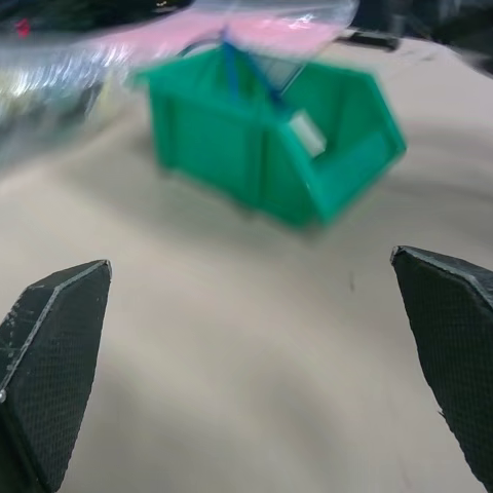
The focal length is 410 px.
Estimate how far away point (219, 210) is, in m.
0.291
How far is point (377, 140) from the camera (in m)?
0.286
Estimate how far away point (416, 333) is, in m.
0.090
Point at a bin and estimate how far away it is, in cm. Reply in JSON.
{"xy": [282, 187], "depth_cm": 25.5}
